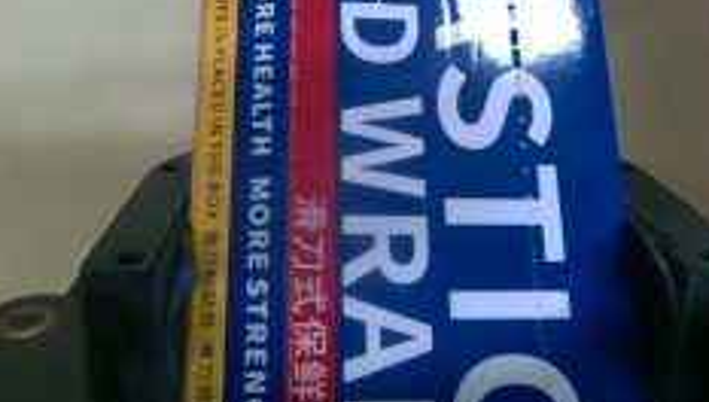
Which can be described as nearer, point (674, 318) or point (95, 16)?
point (674, 318)

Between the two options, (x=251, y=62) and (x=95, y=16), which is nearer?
(x=251, y=62)

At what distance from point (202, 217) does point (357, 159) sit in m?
0.02

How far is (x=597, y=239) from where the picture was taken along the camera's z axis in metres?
0.08

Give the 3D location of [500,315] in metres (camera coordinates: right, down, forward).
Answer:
(0.017, 0.013, 0.081)

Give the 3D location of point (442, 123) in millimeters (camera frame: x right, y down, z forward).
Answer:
(11, -10, 85)

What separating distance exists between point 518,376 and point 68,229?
178mm

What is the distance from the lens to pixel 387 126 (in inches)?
3.31

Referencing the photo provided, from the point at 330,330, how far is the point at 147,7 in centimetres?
16.0

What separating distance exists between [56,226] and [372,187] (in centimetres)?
16.6

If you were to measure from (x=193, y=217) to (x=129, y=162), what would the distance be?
147 mm

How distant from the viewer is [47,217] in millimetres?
213

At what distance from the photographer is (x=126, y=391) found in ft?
0.25

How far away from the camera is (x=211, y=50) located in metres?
0.08

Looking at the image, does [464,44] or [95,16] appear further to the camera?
[95,16]

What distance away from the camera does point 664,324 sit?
7.8cm

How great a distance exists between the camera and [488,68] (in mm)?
87

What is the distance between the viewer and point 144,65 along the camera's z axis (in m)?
0.21

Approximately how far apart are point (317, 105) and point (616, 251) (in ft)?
0.14

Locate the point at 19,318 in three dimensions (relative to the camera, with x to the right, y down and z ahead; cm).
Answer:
(-3.4, 1.2, 6.7)

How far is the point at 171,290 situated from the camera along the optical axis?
0.08 meters
